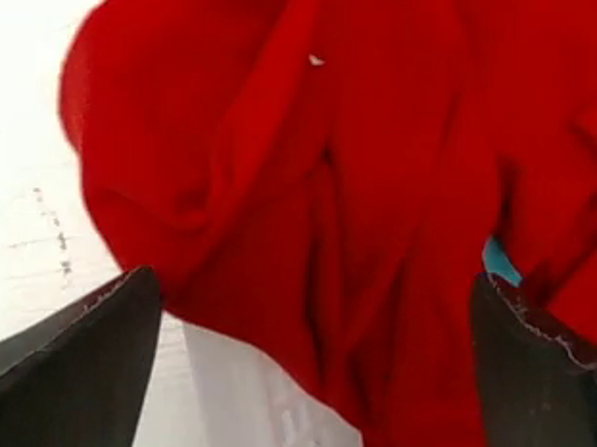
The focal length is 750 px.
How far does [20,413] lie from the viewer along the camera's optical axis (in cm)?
9.0

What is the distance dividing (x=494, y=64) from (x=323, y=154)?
0.208 ft

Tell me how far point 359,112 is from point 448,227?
0.039m

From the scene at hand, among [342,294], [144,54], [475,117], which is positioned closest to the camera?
[144,54]

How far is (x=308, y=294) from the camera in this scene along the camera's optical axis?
0.180m

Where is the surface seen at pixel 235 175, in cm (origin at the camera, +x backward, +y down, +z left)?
(-15.8, -1.0, 1.3)

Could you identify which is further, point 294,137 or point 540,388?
point 294,137

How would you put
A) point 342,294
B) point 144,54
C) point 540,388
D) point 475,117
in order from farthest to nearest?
point 475,117
point 342,294
point 144,54
point 540,388

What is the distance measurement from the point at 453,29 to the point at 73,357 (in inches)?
5.50

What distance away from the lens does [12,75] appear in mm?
274

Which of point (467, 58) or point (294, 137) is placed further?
point (467, 58)

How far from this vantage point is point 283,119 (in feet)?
0.544

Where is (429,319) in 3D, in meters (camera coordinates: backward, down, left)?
(-0.194, 0.025, -0.034)

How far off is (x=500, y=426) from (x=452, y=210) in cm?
8.3

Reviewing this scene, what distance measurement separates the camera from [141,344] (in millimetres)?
139

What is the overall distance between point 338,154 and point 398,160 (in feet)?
0.053

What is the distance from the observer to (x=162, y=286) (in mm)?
155

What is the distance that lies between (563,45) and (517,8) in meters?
0.017

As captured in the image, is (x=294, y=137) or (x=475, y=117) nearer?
(x=294, y=137)

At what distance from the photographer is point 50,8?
275 millimetres

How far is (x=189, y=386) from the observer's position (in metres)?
0.264

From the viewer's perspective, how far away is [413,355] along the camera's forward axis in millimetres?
193

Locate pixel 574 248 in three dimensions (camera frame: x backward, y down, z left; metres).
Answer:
(-0.220, 0.007, -0.083)
